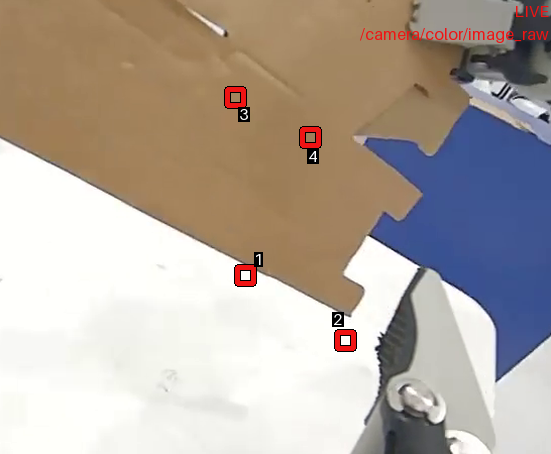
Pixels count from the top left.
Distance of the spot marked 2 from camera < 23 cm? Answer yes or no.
No.
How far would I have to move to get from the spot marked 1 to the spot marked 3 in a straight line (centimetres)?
About 34.1 cm.
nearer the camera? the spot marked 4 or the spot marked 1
The spot marked 4.
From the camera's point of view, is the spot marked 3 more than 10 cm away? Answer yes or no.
Yes.
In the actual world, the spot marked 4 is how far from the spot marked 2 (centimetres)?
About 33.4 cm.
